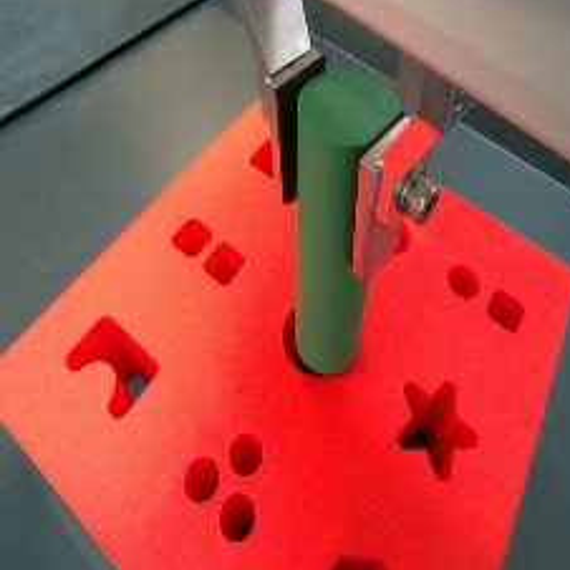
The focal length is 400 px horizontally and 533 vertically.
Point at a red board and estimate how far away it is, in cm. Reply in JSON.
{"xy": [240, 480], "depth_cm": 17.0}
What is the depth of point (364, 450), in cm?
17.8
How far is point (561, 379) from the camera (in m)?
0.253
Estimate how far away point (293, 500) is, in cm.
16.7
